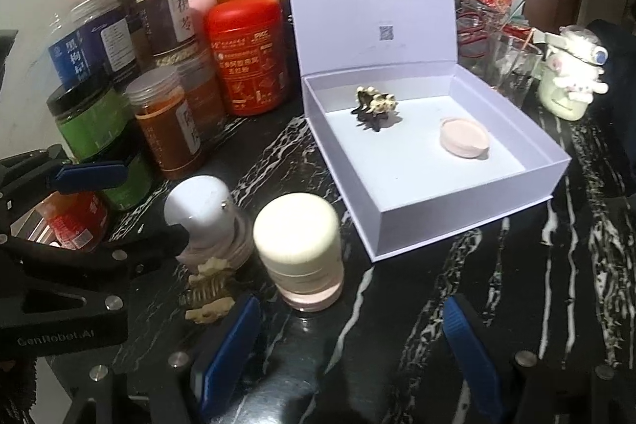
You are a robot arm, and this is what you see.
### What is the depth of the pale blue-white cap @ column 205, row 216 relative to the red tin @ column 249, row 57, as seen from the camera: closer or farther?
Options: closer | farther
closer

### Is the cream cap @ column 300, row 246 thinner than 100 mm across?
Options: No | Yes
Yes

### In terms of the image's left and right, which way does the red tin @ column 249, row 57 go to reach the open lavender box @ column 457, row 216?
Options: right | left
right

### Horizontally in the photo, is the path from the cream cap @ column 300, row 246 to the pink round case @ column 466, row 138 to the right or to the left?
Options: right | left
right

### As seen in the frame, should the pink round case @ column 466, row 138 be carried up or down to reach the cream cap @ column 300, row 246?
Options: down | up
down

